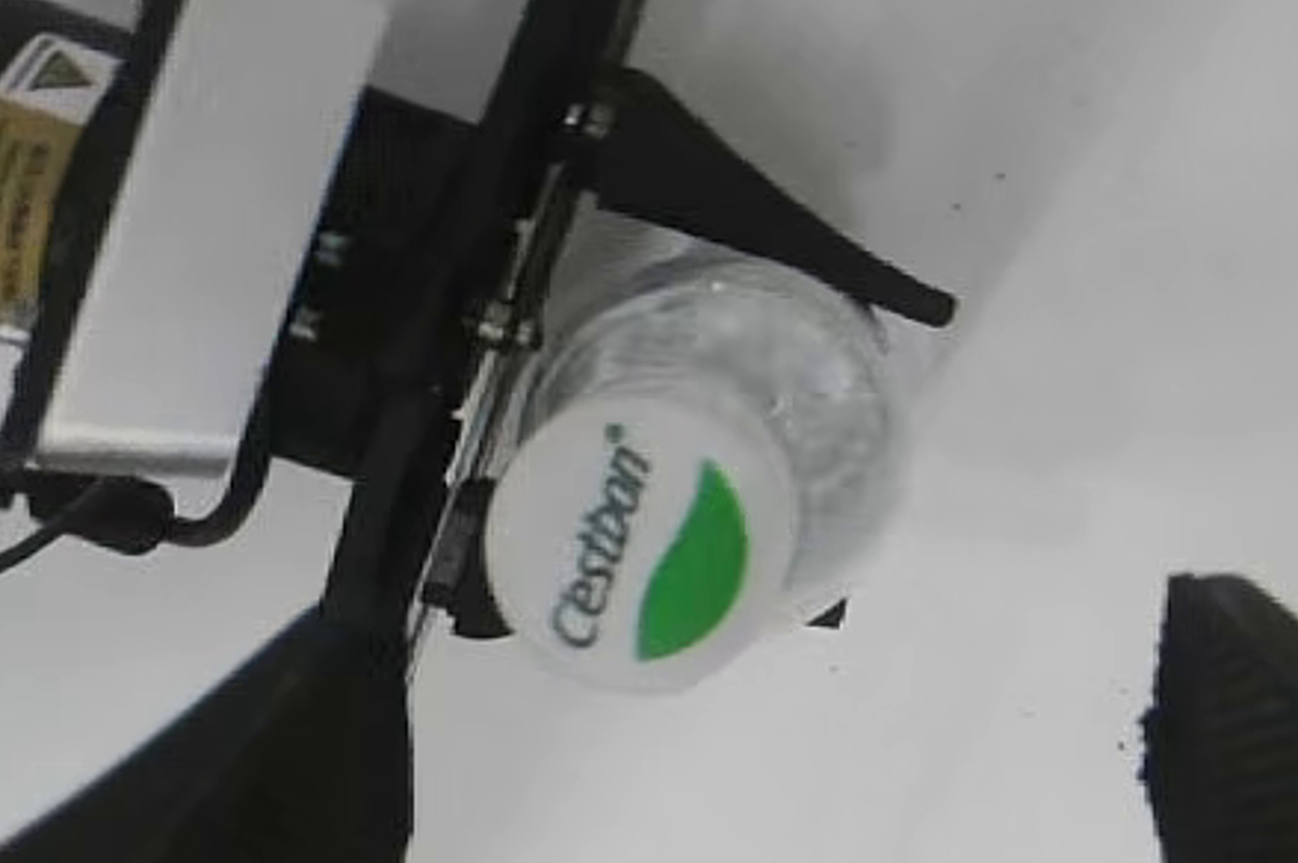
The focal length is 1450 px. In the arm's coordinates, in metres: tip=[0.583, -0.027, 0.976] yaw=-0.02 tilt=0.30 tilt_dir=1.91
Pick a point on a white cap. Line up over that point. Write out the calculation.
White cap: pixel (646, 515)
Going straight down, the gripper lands at: (811, 595)
Error right in the image ≈ -0.016 m
Error up in the image ≈ 0.009 m
Image right, in the arm's axes = (cos(yaw), sin(yaw)) = (cos(-0.02), sin(-0.02)) = (1.000, -0.020)
Image up, in the arm's axes = (-sin(yaw), cos(yaw)) = (0.020, 1.000)
Move = error right × image right + error up × image up = -0.016 × (1.000, -0.020) + 0.009 × (0.020, 1.000) = (-0.016, 0.009) m
Target = tip + move = (0.583, -0.027) + (-0.016, 0.009) = (0.567, -0.018) m
Distance to move = √((-0.016)² + 0.009²) = 0.018 m
Lined up before the move (within 0.02 m)? 0.018 < 0.02, so yes
